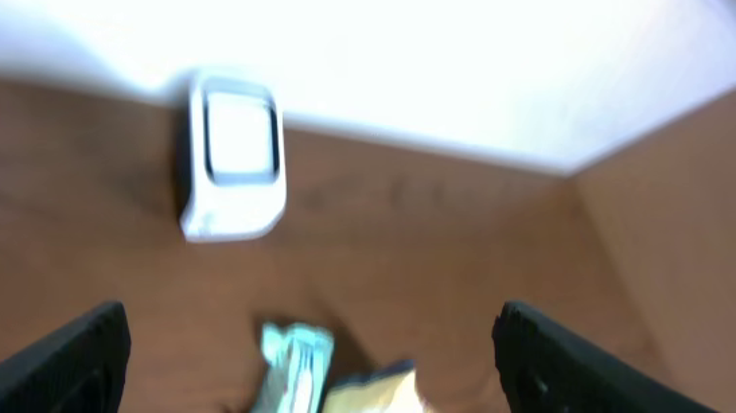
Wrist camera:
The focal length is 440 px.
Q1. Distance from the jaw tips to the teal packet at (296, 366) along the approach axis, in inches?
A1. 6.5 inches.

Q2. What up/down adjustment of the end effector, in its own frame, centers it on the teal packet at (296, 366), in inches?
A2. 8.3 inches down.

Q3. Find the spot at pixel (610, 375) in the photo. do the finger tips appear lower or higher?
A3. Higher.

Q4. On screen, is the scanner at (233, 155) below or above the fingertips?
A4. Above.

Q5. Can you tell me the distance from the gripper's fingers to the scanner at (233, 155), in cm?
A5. 26.4 centimeters.

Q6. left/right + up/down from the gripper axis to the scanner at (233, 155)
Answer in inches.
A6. 2.3 inches left / 2.7 inches down.

